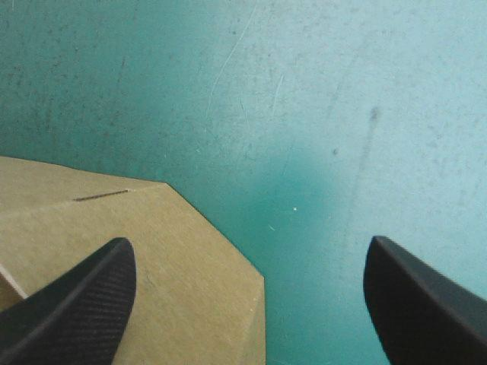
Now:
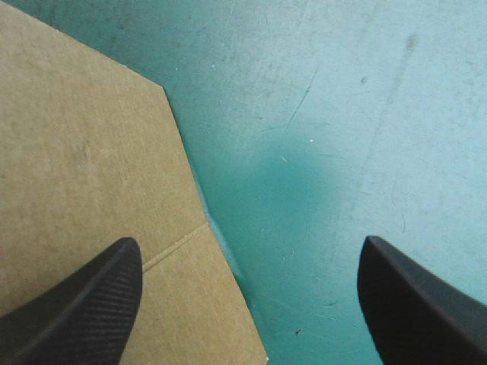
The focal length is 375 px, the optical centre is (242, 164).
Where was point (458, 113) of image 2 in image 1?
[426, 173]
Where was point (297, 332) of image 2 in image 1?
out of view
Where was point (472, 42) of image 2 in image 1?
[430, 109]
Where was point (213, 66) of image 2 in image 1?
[198, 150]
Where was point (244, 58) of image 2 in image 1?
[226, 141]
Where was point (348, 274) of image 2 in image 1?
[345, 331]
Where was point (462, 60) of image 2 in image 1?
[423, 125]
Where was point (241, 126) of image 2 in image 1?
[230, 202]
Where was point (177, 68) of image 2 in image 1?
[166, 155]
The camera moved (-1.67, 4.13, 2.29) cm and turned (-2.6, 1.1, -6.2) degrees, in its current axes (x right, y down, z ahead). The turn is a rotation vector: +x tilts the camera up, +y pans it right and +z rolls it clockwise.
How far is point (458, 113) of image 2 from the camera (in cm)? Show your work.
In image 1: (426, 173)
Lens distortion: small
Corrected for the turn = (426, 173) rotated by (2.6, -1.1, 6.2) degrees = (416, 175)
Shift in y = 175 − 113 = 62 px
Pixels from centre = 175 − 164 = 11 px
Depth = (focal length × move down − pixels from centre × move ahead) / shift = (375 × 4.13 − 11 × 2.29) / 62 = (1548.75 − 25.19) / 62 = 1523.56 / 62 = 24.6 cm
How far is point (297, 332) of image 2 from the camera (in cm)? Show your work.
In image 1: out of view, so can't triangulate
Estimated depth ≈ 27.2 cm
